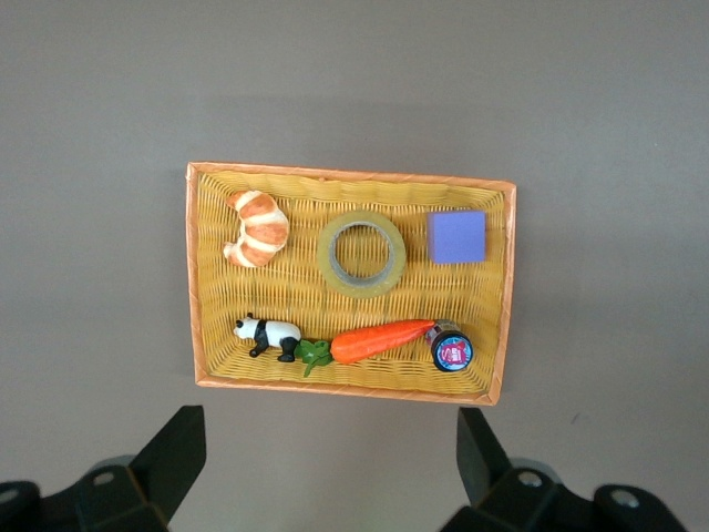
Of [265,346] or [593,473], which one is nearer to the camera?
[265,346]

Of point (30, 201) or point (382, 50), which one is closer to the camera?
point (382, 50)

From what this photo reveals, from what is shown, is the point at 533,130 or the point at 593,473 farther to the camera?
the point at 593,473

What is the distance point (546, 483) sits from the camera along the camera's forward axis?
0.102 m

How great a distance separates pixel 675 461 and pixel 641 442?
0.060 meters

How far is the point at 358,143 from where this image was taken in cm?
56.5

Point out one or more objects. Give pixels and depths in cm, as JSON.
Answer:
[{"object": "tray", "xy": [266, 297], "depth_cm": 59.4}]

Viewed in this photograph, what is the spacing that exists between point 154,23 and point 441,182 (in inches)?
16.41

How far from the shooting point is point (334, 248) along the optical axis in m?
0.569

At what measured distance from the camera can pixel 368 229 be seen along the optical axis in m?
0.578

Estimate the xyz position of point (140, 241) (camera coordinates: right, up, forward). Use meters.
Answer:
(-0.301, 0.041, 0.589)

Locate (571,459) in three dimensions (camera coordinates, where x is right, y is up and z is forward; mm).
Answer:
(318, -281, 635)

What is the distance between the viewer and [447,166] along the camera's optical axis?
0.568m

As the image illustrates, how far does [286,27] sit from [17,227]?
17.99 inches

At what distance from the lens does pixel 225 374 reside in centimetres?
56.4

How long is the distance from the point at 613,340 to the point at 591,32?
411 mm

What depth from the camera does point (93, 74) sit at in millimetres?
554

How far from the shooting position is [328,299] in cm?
59.5
